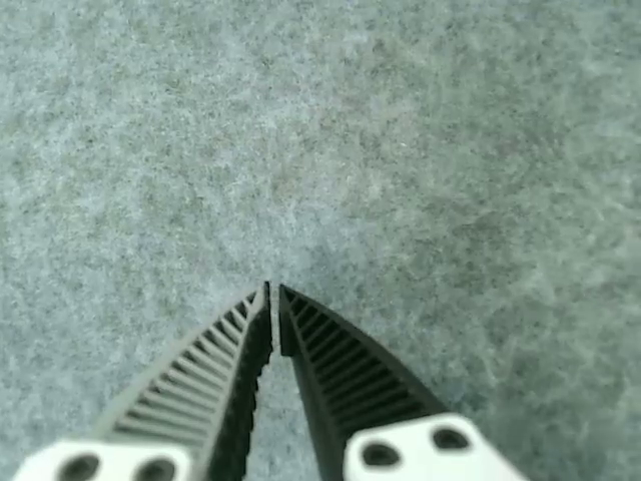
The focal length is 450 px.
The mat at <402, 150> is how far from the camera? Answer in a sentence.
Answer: The mat at <402, 150> lies at roughly 0.158m from the camera.
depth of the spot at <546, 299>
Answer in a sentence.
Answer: The spot at <546, 299> is at a depth of 0.144m.
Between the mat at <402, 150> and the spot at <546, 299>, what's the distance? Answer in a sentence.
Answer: The Euclidean distance from the mat at <402, 150> to the spot at <546, 299> measures 0.067m.
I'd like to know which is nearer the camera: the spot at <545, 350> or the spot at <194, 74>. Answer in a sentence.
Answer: Measured from the camera, the closer of the spot at <545, 350> and the spot at <194, 74> is the spot at <545, 350>.
